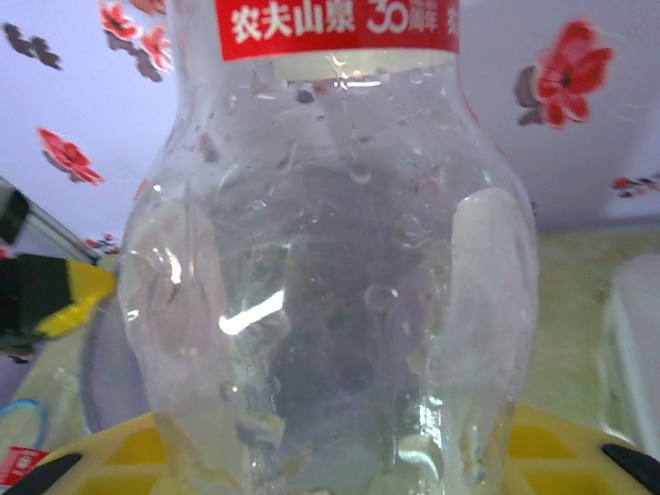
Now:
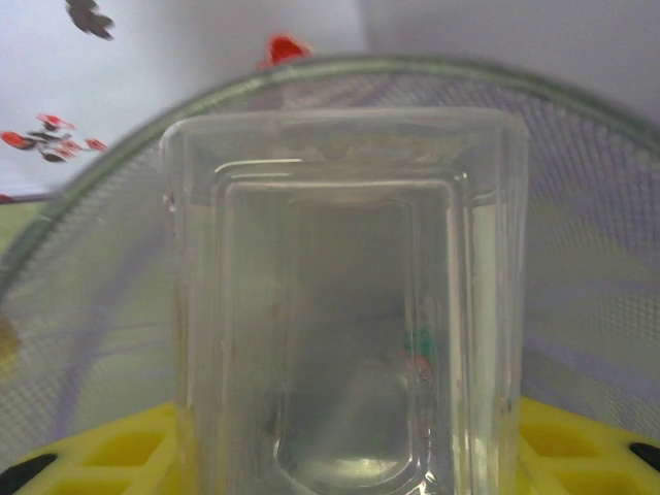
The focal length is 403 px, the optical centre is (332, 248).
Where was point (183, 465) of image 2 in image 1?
on the gripper
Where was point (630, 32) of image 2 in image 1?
[517, 157]
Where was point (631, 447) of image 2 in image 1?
on the gripper
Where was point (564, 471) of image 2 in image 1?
on the gripper
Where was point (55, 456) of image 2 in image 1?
on the gripper
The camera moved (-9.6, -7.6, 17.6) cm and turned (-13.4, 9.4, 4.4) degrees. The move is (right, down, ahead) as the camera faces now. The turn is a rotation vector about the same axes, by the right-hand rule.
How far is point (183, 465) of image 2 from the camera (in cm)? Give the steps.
In image 1: it moves with the camera, so can't triangulate
Estimated depth ≈ 6.4 cm
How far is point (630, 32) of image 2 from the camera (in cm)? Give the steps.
In image 1: (517, 157)
Lens distortion: small
Corrected for the turn = (517, 157) rotated by (13.4, -9.4, -4.4) degrees = (443, 47)
Disparity in x = 443 − 630 = -187 px
Pixels from centre = 443 − 332 = 111 px
Depth = (focal length × move right − pixels from centre × move ahead) ÷ disparity = (403 × (-9.6) − 111 × 17.6) ÷ (-187) = (-3868.8 − 1953.6) ÷ (-187) = -5822.4 ÷ (-187) = 31.1 cm
